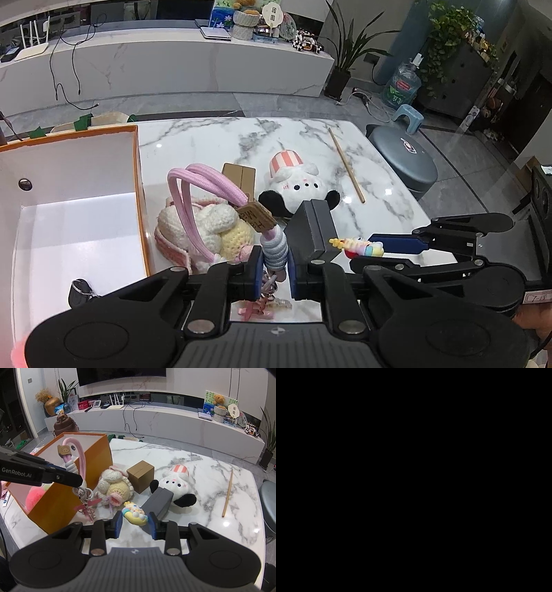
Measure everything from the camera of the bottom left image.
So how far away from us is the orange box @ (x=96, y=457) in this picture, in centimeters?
33.6
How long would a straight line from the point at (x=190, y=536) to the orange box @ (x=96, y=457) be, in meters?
0.315
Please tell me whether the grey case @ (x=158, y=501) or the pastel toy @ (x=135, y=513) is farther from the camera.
grey case
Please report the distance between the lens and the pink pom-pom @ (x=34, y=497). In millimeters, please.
265
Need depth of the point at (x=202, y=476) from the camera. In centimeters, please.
37.0
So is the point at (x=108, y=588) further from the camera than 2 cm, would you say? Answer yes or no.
yes
